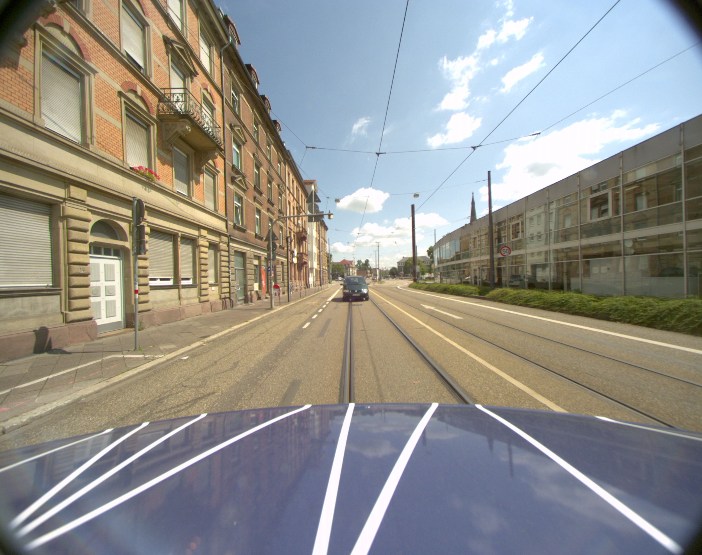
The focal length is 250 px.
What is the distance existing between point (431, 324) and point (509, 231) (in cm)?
1674

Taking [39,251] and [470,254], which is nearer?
[39,251]

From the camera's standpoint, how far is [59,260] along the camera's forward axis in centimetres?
582

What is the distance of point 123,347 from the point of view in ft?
21.1

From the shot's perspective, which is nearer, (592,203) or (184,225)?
(184,225)

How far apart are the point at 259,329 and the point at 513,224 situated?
20488mm

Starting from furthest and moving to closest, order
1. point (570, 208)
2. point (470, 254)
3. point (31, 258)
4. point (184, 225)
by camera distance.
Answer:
point (470, 254), point (570, 208), point (184, 225), point (31, 258)

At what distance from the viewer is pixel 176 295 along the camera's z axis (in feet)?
31.8

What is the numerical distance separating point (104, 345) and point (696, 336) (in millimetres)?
14521

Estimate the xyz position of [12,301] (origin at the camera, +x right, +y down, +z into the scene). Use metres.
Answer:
(-6.89, 0.43, 4.99)

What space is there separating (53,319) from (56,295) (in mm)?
562

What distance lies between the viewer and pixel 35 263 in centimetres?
555

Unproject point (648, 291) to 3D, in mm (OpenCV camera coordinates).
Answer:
(13343, 496, 11115)

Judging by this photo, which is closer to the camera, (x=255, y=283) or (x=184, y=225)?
(x=184, y=225)

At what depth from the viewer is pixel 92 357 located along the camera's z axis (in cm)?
557

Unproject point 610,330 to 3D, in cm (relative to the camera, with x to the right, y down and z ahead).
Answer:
(726, 142, 695)

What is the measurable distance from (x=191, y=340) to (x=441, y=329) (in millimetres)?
7344

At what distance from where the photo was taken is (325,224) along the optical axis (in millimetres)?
62756

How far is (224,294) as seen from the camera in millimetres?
13013

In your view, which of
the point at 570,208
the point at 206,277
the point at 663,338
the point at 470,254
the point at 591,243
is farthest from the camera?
the point at 470,254

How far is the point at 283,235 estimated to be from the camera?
25.1 meters

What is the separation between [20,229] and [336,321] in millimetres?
8208

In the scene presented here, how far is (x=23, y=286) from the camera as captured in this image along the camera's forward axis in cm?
531
